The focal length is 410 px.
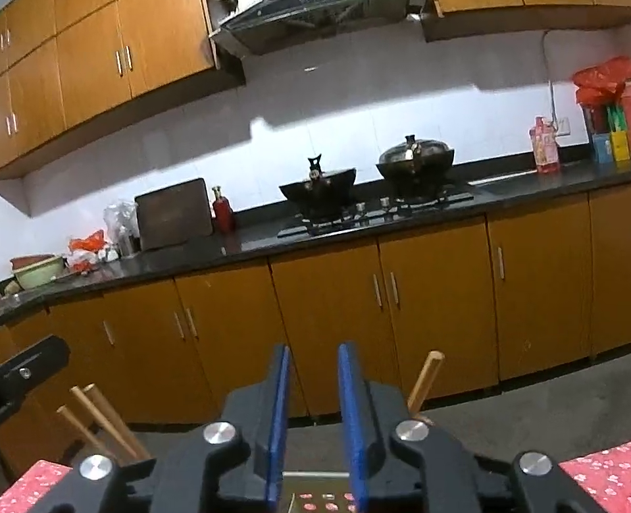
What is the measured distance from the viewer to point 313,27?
1551 millimetres

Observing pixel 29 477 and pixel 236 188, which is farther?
pixel 236 188

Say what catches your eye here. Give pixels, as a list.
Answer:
- slim wooden chopstick (423, 378)

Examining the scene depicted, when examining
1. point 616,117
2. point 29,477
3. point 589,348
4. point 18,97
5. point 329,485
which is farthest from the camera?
point 18,97

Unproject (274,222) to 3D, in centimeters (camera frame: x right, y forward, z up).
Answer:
(-18.2, 179.7, 15.3)

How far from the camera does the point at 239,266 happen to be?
55.33 inches

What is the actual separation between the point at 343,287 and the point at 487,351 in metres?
0.589

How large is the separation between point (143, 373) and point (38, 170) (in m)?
1.529

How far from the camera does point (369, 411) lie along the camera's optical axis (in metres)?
0.090

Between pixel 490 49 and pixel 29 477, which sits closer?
pixel 29 477

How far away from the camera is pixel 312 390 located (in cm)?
148.0

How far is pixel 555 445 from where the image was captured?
1.032 m

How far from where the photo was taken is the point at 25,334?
142.7 cm

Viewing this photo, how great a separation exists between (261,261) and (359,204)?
47.2 centimetres

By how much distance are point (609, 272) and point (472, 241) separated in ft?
1.958

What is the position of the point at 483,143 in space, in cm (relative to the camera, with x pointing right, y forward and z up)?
(78.3, 172.2, 52.8)

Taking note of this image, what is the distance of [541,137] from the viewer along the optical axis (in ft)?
5.192

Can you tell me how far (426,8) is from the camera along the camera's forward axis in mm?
1447
